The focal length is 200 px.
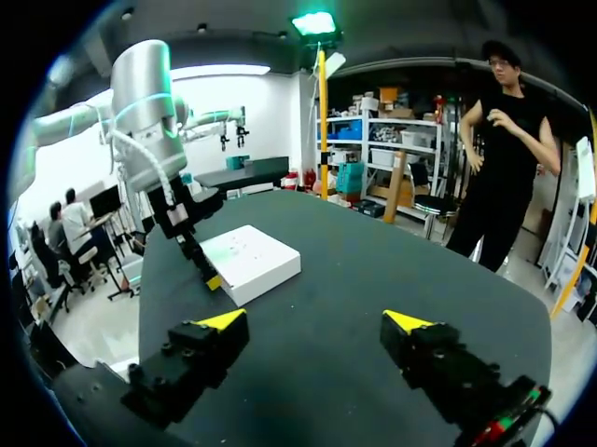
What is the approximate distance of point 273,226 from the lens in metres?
0.583

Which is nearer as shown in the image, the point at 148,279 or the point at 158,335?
the point at 158,335

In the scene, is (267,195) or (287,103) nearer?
(267,195)

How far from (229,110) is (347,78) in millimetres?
2921

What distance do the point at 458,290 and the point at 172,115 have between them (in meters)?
0.574

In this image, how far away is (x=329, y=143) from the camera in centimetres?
333.3

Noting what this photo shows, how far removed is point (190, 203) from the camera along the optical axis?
24.2 centimetres

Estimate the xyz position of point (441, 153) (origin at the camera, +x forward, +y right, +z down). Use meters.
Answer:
(1.910, 1.646, -1.088)

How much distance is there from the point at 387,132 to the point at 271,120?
206.5 centimetres

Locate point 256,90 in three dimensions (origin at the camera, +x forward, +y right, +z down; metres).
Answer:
(2.638, -0.996, -2.635)

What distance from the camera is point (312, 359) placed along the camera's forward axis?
21.6 centimetres

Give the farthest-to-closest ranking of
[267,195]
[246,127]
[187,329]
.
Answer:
[246,127]
[267,195]
[187,329]

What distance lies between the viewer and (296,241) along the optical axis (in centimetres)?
49.8

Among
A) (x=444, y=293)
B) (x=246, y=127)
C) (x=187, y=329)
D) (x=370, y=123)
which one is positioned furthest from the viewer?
(x=246, y=127)

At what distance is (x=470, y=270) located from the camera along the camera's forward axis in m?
0.356

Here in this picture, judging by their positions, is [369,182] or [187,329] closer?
[187,329]

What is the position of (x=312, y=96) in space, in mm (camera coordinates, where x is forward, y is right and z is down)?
(3032, -1, -2737)

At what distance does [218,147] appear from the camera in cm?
268.2

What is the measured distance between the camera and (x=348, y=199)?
9.367 feet

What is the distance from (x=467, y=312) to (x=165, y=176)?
50.9 centimetres

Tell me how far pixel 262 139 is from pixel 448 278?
11.627 ft

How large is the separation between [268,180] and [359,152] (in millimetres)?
1928

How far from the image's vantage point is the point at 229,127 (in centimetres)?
263.9
